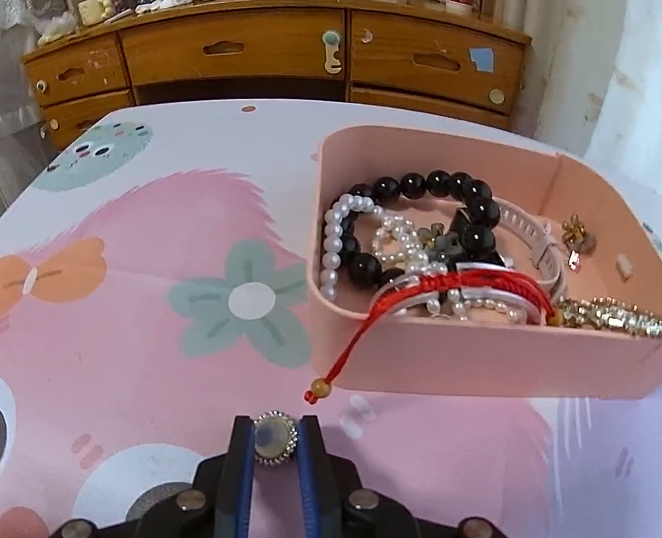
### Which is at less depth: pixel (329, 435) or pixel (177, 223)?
Pixel (329, 435).

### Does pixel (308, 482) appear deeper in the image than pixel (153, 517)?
Yes.

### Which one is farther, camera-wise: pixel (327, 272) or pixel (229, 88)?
Pixel (229, 88).

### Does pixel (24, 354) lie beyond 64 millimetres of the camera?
Yes.

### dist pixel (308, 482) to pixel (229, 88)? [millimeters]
Roughly 808 millimetres.

